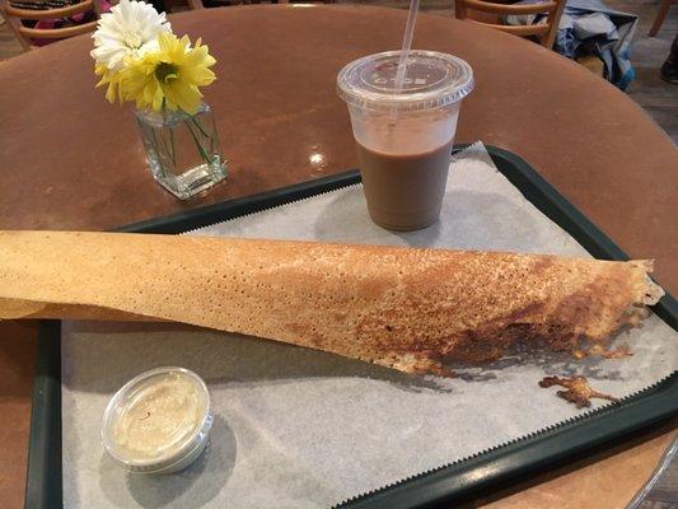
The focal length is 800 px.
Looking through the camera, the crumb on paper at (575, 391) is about 48.9 centimetres away.
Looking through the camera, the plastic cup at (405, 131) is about 55.9 centimetres away.
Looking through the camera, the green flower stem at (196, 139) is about 63.7 centimetres away.
